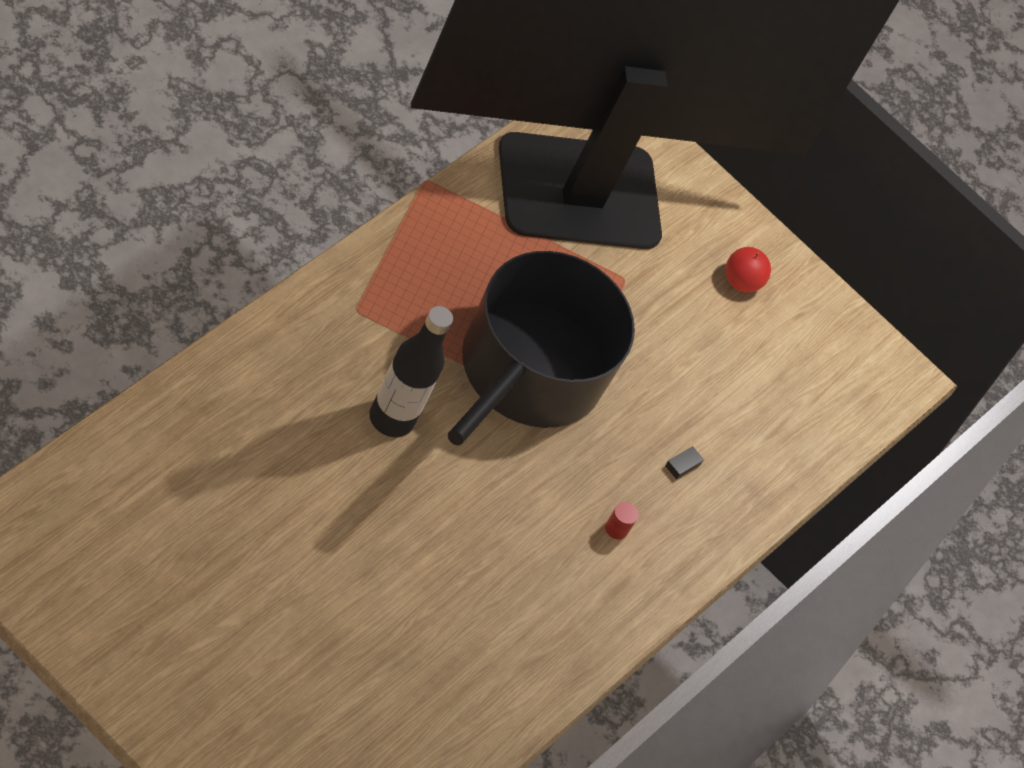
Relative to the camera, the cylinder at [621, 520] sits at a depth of 401 cm.
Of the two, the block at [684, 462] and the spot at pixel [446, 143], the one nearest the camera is the block at [684, 462].
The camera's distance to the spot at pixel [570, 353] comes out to 417 cm.
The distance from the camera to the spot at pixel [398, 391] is 395 cm.
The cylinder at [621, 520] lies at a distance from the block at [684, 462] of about 16 cm.
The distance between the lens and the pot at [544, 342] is 417 cm.
